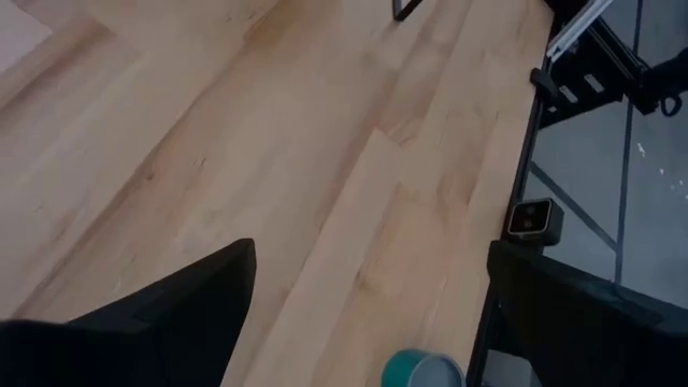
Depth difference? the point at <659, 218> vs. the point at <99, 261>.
2319 mm.
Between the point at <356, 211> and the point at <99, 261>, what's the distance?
192 mm.
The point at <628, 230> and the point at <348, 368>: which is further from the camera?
The point at <628, 230>.
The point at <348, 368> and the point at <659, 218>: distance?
3223 mm.
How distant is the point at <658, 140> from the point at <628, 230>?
1142 mm.
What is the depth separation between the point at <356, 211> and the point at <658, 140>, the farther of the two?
2524 mm.
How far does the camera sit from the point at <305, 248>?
282 mm.
